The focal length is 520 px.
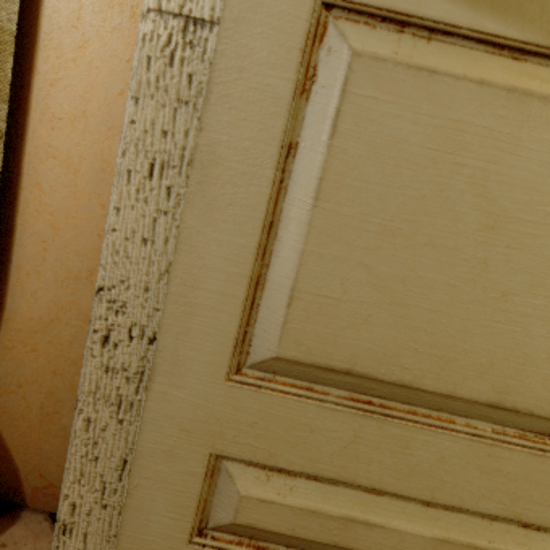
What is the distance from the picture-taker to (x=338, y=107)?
807mm

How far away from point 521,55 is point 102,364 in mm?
925

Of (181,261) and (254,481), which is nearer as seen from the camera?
(181,261)

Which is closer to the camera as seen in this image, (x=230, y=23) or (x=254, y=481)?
(x=230, y=23)

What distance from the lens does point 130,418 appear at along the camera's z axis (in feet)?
3.52

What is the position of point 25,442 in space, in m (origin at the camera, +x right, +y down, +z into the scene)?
(-0.96, 0.62, 2.13)

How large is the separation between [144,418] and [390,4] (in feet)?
2.79

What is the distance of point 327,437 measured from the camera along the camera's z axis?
1.04 meters

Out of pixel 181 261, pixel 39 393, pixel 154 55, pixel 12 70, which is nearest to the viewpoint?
pixel 154 55

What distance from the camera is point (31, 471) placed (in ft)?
7.15

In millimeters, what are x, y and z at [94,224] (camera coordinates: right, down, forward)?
(-628, -187, 1796)

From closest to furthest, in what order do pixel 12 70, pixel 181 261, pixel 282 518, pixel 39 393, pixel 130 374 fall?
pixel 181 261, pixel 130 374, pixel 282 518, pixel 12 70, pixel 39 393

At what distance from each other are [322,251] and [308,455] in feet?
1.32

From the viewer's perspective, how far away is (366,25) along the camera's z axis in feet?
2.54

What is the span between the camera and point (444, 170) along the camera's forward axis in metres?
0.84

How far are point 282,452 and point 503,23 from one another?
2.78 feet

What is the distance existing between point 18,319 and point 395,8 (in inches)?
68.2

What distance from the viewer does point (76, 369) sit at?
201 cm

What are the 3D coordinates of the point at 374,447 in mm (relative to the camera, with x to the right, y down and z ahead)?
(185, 308, 1040)

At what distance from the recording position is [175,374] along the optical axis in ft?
3.27

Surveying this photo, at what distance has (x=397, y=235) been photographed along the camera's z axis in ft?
2.90

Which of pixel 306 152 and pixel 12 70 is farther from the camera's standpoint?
pixel 12 70

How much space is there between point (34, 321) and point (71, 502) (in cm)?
96
